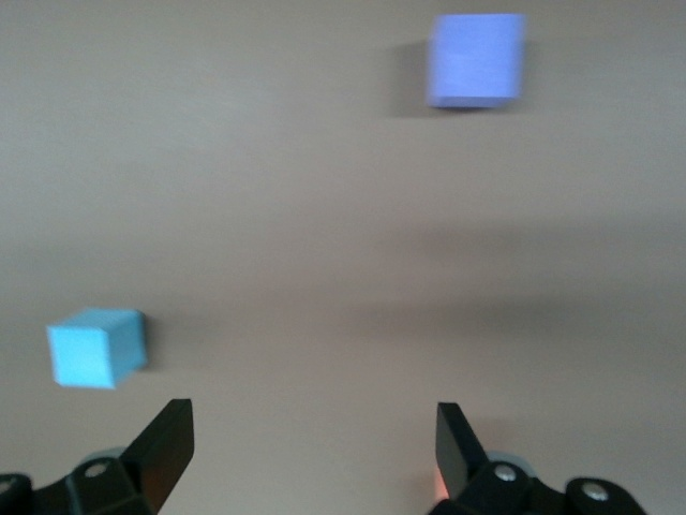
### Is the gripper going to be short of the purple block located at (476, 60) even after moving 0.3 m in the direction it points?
nope

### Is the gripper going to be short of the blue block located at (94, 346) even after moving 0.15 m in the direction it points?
yep

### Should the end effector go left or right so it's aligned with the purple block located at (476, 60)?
right

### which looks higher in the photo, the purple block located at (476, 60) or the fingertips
the purple block located at (476, 60)

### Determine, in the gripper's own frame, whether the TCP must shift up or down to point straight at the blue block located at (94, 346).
down

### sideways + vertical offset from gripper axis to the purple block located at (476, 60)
0.115 m right / 0.196 m up

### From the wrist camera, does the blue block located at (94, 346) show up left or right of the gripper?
left

